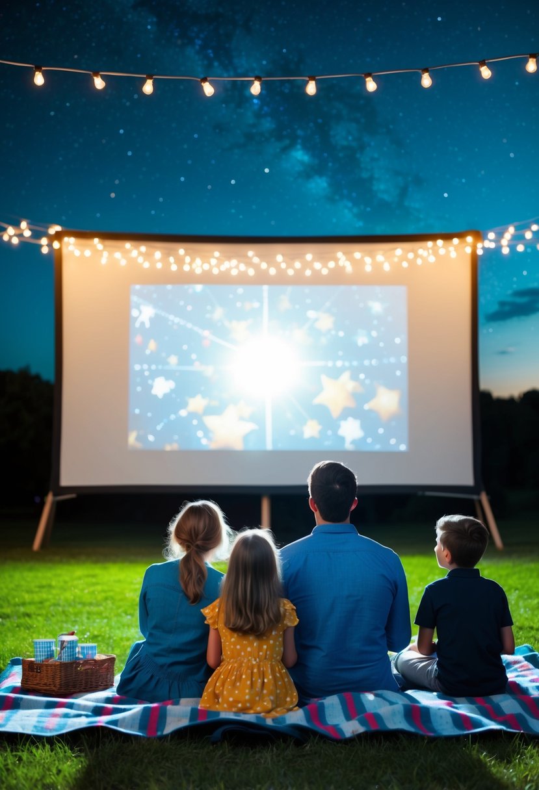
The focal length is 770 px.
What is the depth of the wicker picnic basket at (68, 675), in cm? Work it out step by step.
Edges: (21, 678), (114, 674)
Real size: about 35.1 cm
Size in pixels = sqrt((114 - 21)^2 + (678 - 674)^2) = 93 px
Depth = focal length * real size / size in pixels = 770 * 35.1 / 93 = 290.6 cm
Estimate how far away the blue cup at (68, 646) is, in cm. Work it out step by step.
Edges: (67, 634), (67, 662)
Real size: about 10.5 cm
Size in pixels = 662 - 634 = 28 px
Depth = focal length * real size / size in pixels = 770 * 10.5 / 28 = 288.8 cm
